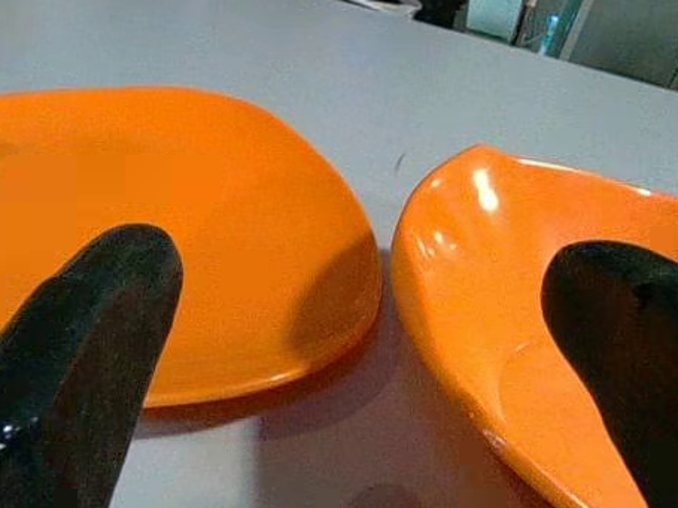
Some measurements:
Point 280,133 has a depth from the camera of 32.1cm.
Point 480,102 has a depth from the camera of 49.9cm.
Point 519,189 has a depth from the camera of 23.5cm.
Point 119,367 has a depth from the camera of 7.6cm.
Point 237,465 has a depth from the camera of 16.9cm.
